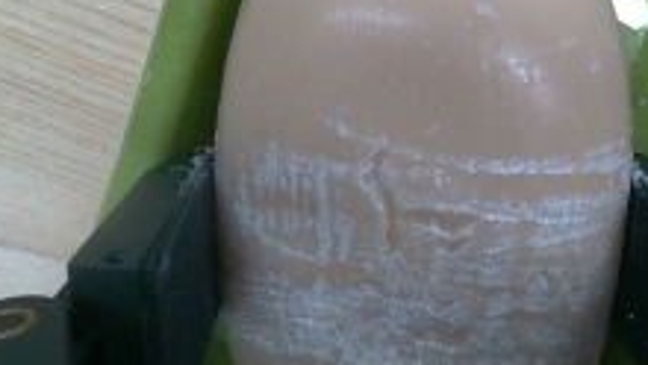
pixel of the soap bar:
425,189
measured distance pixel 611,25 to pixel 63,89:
10 centimetres
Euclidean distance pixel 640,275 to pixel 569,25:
3 centimetres
